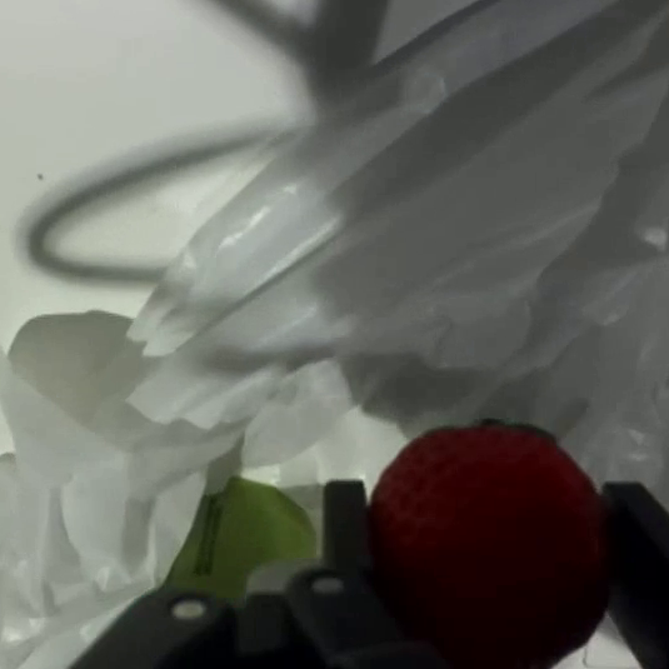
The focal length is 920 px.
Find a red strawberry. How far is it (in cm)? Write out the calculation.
Position in the image: (485, 503)
Edges: (411, 443), (571, 650)
Size in pixels = √((571 − 411)² + (650 − 443)²) = 262 px
Physical size ≈ 4.4 cm
Distance from the camera = focal length × physical size / size in pixels = 920 × 4.4 / 262 = 15.5 cm
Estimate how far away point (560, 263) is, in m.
0.16
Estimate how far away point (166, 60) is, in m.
0.18
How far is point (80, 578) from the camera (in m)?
0.19
